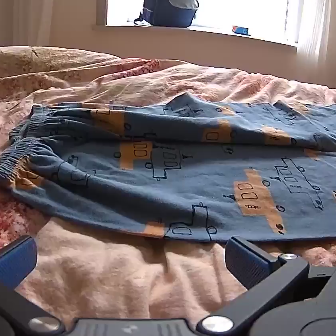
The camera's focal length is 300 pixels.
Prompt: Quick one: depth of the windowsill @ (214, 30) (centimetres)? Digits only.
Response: 171.6

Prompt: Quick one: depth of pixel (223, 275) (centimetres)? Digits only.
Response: 20.3

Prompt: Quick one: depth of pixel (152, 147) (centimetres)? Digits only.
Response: 36.4

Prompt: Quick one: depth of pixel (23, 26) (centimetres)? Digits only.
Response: 155.7

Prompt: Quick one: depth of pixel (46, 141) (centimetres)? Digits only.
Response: 32.6

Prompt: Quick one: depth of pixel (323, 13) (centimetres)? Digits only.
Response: 145.3

